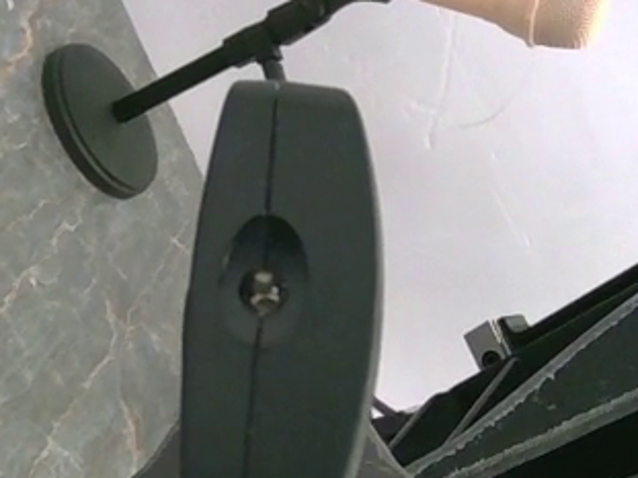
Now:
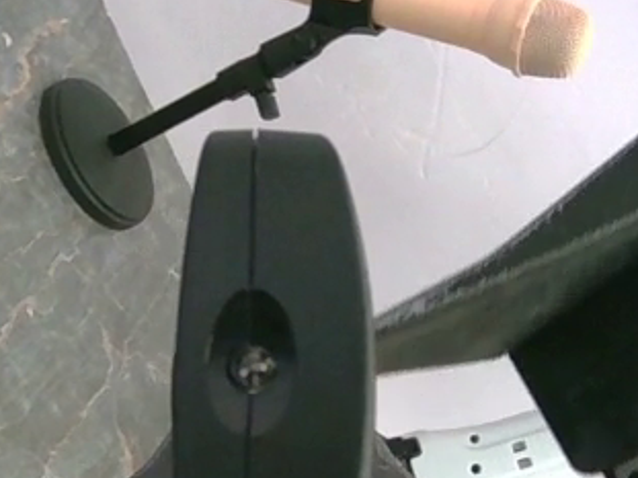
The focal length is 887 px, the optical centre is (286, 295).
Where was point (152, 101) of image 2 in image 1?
[157, 68]
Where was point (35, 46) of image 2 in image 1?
[38, 9]
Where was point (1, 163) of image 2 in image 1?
[3, 129]
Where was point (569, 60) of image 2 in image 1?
[584, 30]
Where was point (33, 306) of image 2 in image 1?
[37, 276]
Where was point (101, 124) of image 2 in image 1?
[105, 90]
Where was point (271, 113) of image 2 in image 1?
[278, 82]
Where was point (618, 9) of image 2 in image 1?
out of view
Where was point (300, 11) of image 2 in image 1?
out of view
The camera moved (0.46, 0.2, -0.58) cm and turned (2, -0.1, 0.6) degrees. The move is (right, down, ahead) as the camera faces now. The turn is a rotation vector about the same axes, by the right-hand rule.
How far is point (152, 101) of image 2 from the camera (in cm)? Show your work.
Match in image 1: (157, 68)
Lens distortion: small
Without the rotation = (157, 68) rotated by (-2, 0.1, -0.6) degrees = (157, 102)
Shift in x = 157 - 152 = 5 px, too small to triangulate
Estimated depth: about 79.8 cm
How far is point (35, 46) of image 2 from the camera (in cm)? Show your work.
Match in image 1: (38, 9)
Lens distortion: small
Without the rotation = (38, 9) rotated by (-2, 0.1, -0.6) degrees = (39, 46)
Shift in x = 39 - 35 = 4 px, too small to triangulate
Estimated depth: about 63.4 cm
